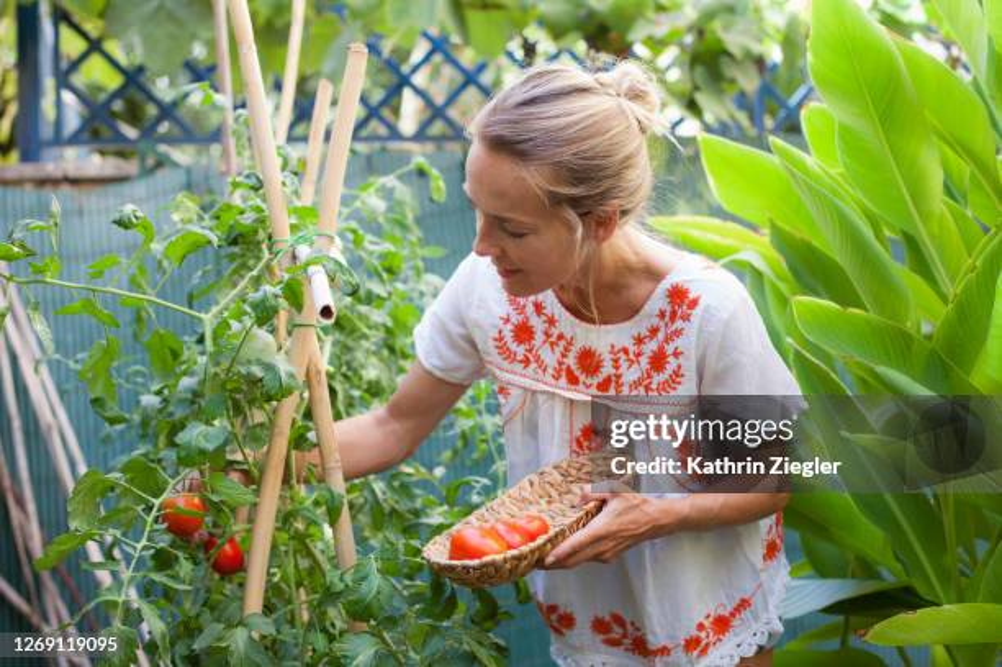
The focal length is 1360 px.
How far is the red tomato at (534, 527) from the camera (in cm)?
160.0
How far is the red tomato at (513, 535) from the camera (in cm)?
156.8
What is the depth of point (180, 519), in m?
1.63
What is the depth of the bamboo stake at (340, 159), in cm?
164.9
